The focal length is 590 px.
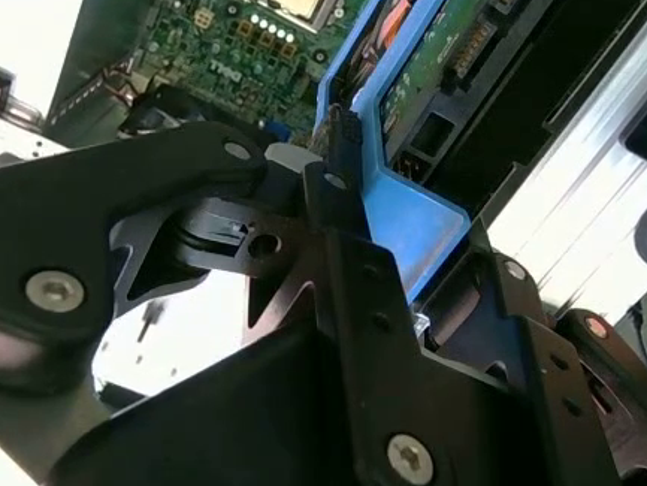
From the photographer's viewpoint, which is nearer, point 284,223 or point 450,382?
point 450,382

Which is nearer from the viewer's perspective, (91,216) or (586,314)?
(91,216)

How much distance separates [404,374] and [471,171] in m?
0.073

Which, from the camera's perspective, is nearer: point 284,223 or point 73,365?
point 73,365

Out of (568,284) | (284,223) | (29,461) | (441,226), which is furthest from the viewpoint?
(568,284)

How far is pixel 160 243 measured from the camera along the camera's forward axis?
0.339ft

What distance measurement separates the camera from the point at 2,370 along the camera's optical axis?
66 millimetres

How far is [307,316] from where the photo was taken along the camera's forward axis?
89 mm

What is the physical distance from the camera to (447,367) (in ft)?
0.289

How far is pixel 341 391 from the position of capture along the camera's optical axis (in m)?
0.070

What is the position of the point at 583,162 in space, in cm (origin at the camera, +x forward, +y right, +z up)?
(50.3, 22.8, 7.0)

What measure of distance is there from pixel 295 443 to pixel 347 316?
0.060ft

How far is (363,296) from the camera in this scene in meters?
0.084

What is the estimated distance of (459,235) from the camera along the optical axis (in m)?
0.131

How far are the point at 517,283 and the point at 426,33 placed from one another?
0.068 m

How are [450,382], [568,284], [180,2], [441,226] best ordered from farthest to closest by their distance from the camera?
[568,284]
[180,2]
[441,226]
[450,382]

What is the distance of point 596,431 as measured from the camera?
0.083m

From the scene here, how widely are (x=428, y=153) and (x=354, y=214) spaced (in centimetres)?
3.5

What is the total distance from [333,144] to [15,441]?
0.092 m

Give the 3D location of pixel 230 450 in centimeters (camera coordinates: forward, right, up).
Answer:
(6.5, -1.0, -2.2)

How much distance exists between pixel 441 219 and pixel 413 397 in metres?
0.063

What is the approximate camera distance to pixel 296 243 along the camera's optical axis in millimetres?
108

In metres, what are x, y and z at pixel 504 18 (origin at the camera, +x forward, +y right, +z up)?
(0.119, 0.038, 0.047)
